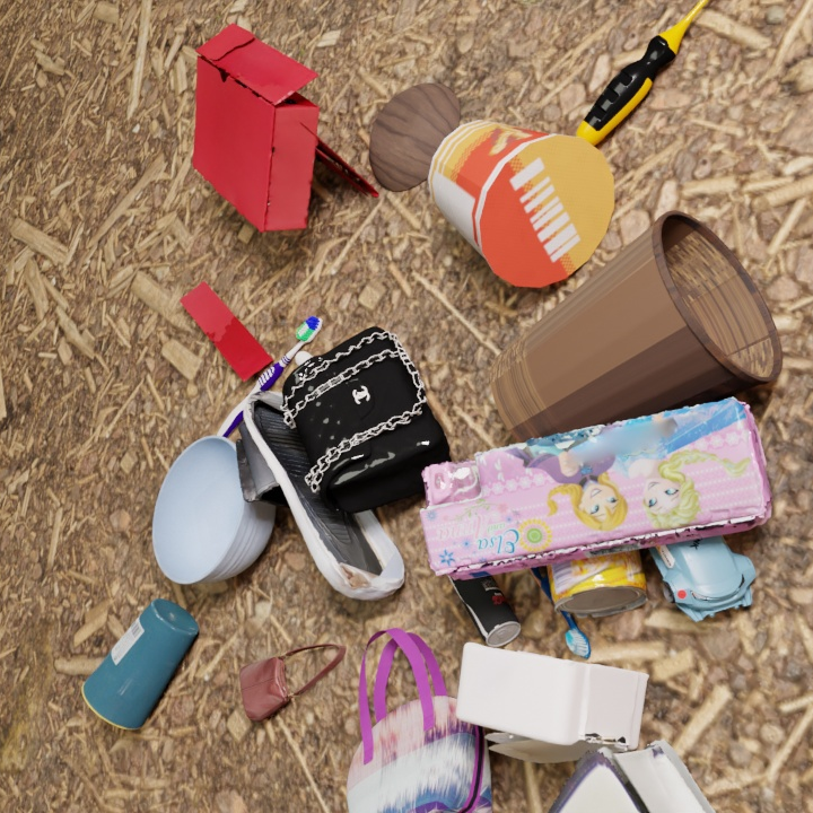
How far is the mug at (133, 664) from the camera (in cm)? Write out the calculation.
Opposite edges: (183, 607), (101, 719)
Actual span across the view: about 14.5 cm
Span in pixels = sqrt((183 - 101)^2 + (719 - 607)^2) = 139 px
Focal length: about 1040 px
Depth = focal length * actual span / span in pixels = 1040 * 14.5 / 139 = 108.5 cm
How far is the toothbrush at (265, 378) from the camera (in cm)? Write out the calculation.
Opposite edges: (318, 317), (219, 435)
Actual span across the view: about 16.6 cm
Span in pixels = sqrt((318 - 219)^2 + (435 - 317)^2) = 154 px
Depth = focal length * actual span / span in pixels = 1040 * 16.6 / 154 = 112.1 cm
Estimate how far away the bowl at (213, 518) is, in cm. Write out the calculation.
Opposite edges: (213, 435), (213, 582)
Actual span across the view: about 15.0 cm
Span in pixels = 582 - 435 = 147 px
Depth = focal length * actual span / span in pixels = 1040 * 15.0 / 147 = 106.1 cm
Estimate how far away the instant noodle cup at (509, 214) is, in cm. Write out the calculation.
Opposite edges: (430, 192), (614, 192)
Actual span across the view: about 15.5 cm
Span in pixels = 614 - 430 = 184 px
Depth = focal length * actual span / span in pixels = 1040 * 15.5 / 184 = 87.6 cm
